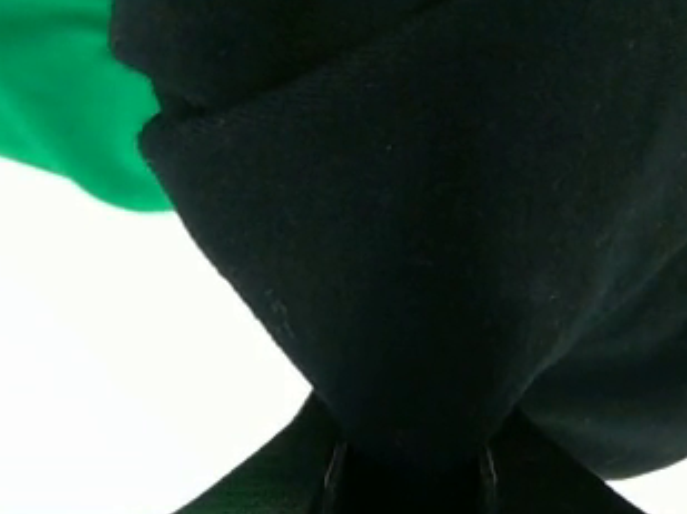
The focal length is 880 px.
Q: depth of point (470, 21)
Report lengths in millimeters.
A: 88 millimeters
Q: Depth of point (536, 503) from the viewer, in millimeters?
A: 81 millimeters
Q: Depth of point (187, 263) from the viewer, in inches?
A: 13.9 inches
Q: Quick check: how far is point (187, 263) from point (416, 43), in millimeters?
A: 275 millimeters
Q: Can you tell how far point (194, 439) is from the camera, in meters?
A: 0.393 meters
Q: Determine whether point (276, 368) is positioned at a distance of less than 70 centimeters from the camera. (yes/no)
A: yes
